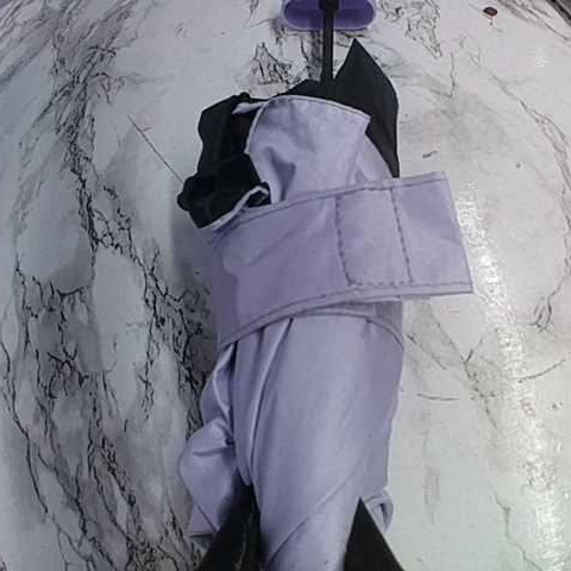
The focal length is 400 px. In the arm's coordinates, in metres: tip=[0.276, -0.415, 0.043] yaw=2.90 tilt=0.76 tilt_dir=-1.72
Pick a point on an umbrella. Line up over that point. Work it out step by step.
Umbrella: at (324, 240)
Going straight down, the gripper lands at: (299, 502)
Offset right in the picture ≈ 0.009 m
Offset up in the picture ≈ 0.060 m
Picture right, in the arm's axes = (cos(yaw), sin(yaw)) = (cos(2.90), sin(2.90)) = (-0.971, 0.239)
Picture up, in the arm's axes = (-sin(yaw), cos(yaw)) = (-0.239, -0.971)
Move = offset right · picture right + offset up · picture up = 0.009 · (-0.971, 0.239) + 0.060 · (-0.239, -0.971) = (-0.023, -0.056) m
Target = tip + move = (0.276, -0.415) + (-0.023, -0.056) = (0.253, -0.471) m
Length of the move = √((-0.023)² + (-0.056)²) = 0.061 m
Already lined up (within 0.02 m)? 0.061 ≥ 0.02, so no
